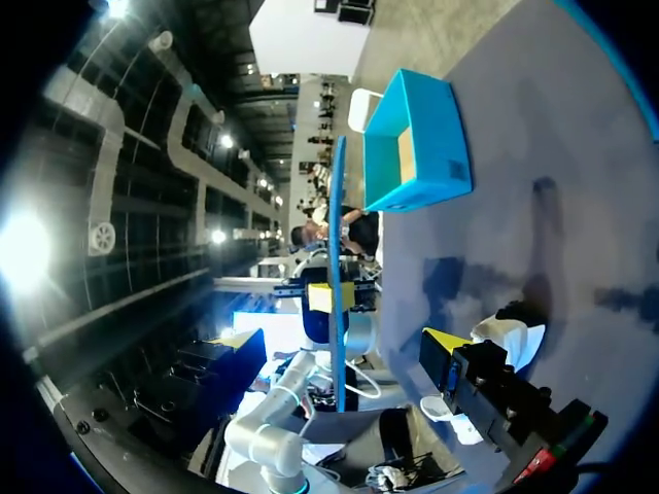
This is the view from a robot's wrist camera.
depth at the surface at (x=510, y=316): 236 mm.
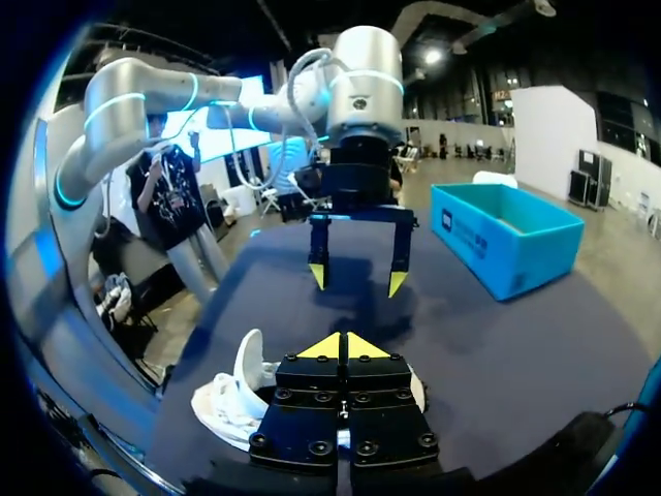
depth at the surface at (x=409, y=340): 314 mm.
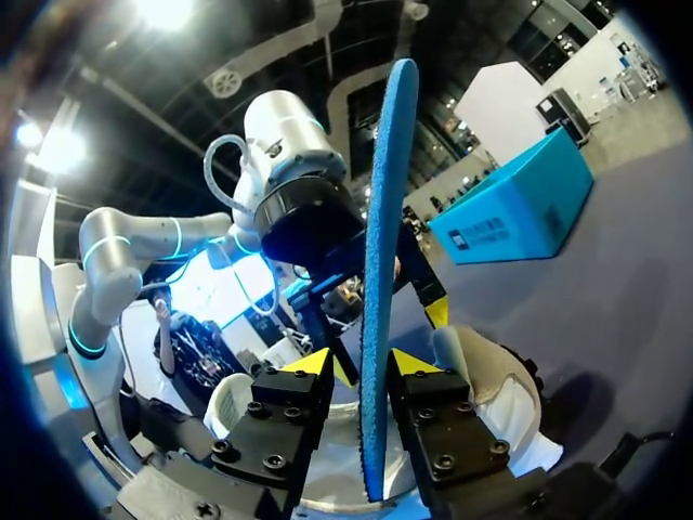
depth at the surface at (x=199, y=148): 4296 mm.
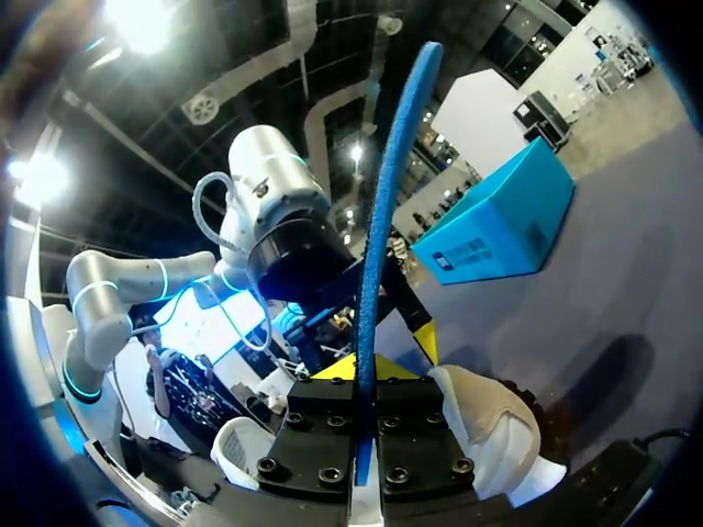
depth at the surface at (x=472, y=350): 288 mm.
